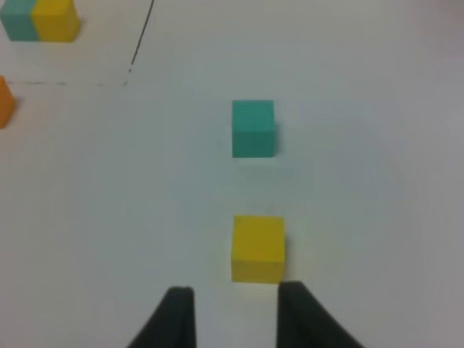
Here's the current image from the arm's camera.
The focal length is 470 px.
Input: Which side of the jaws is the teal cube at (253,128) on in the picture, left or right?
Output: Right.
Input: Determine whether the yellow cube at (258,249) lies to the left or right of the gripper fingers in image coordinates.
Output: Right.
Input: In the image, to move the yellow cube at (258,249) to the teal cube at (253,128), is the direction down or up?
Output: Up.
